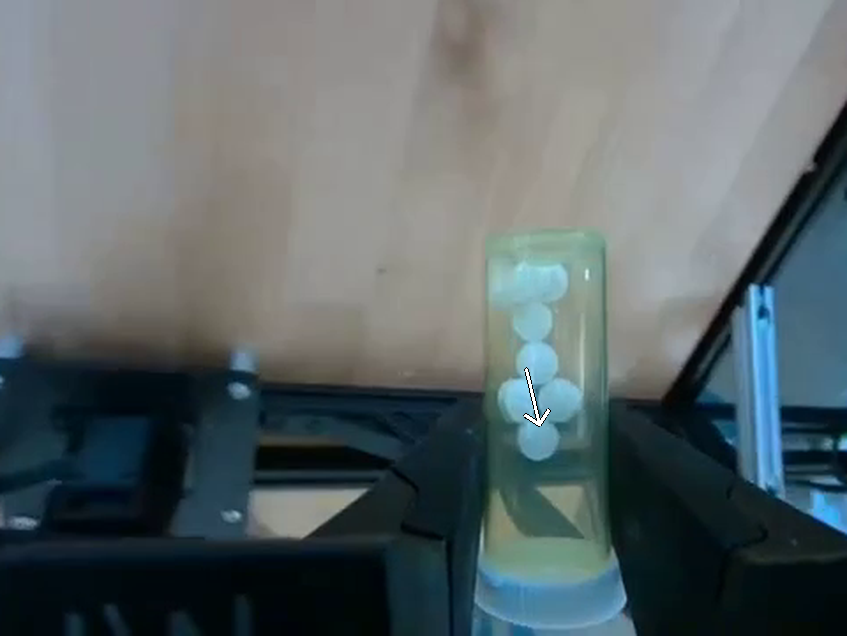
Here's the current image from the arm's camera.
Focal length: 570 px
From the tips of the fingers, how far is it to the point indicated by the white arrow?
That's about 0.9 cm.
